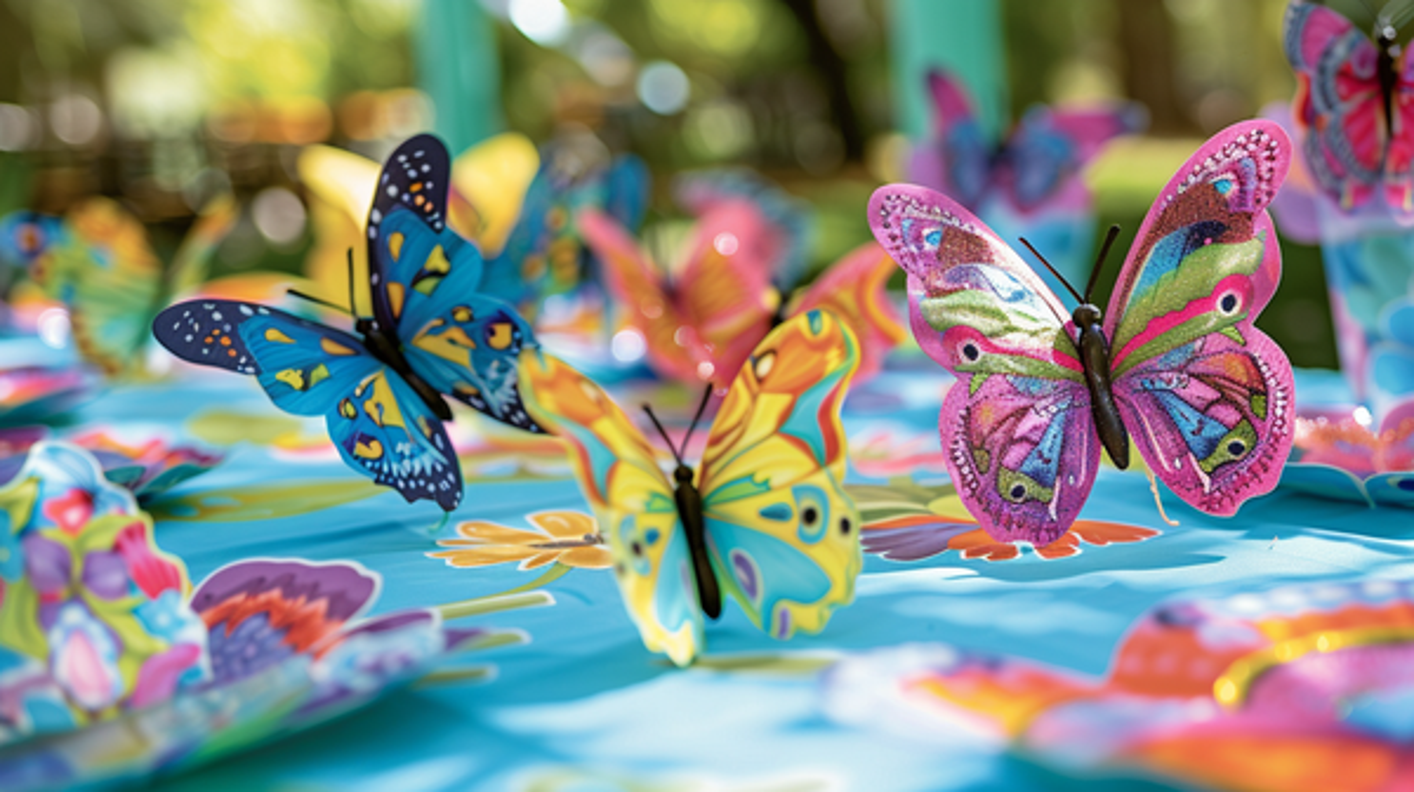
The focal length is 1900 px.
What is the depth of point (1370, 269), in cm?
52.0
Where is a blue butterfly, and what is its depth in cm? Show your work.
Pixel: (390, 342)
Edge pixels: (192, 361), (507, 295)
Apparent size = √((507 − 192)² + (361 − 295)²) = 322 px
Real size ≈ 8.1 cm
Distance = focal length × real size ÷ apparent size = 1900 × 8.1 ÷ 322 = 47.8 cm
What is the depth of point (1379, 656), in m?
0.355
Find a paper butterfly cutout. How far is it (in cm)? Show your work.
Pixel: (1120, 361)
Edge pixels: (950, 390), (1271, 295)
Apparent size = √((1271 − 950)² + (390 − 295)²) = 335 px
Real size ≈ 7.4 cm
Distance = focal length × real size ÷ apparent size = 1900 × 7.4 ÷ 335 = 42.0 cm
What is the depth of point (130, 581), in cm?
37.0
